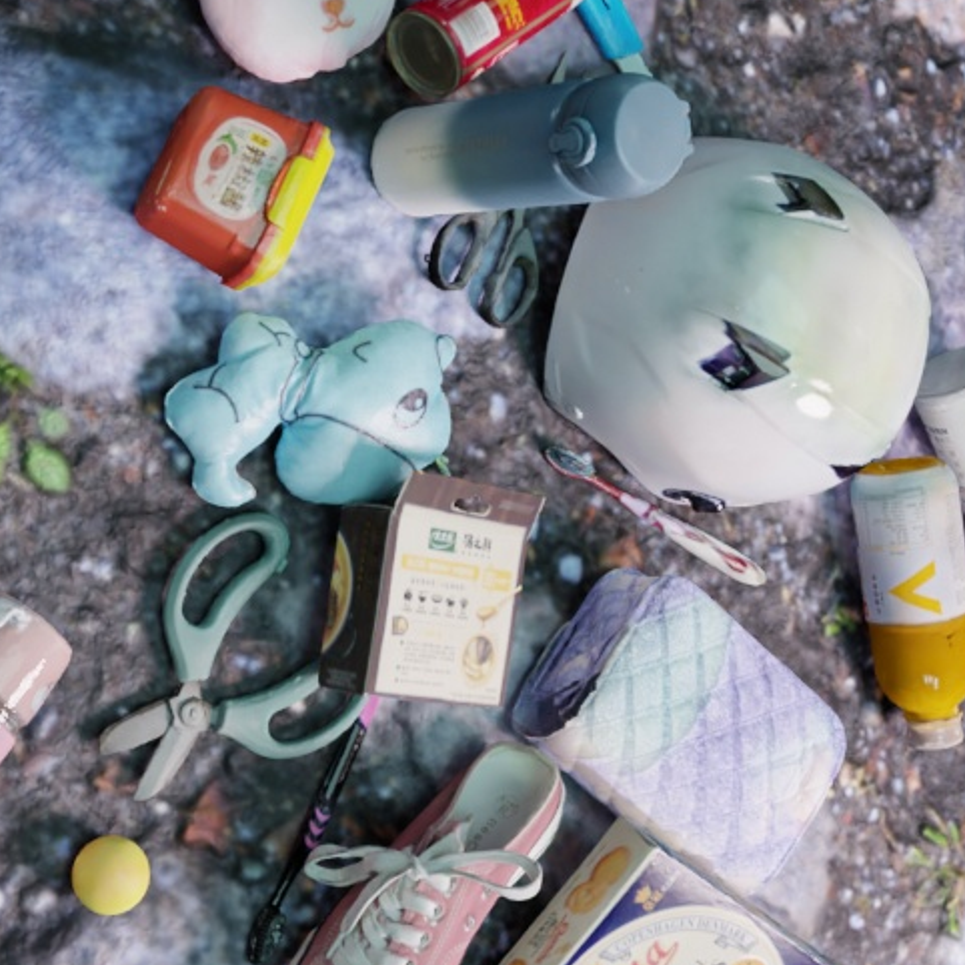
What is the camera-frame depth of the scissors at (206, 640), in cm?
100.3
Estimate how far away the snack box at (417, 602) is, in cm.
103.0
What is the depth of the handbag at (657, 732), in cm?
111.5
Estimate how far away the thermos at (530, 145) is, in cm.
96.9
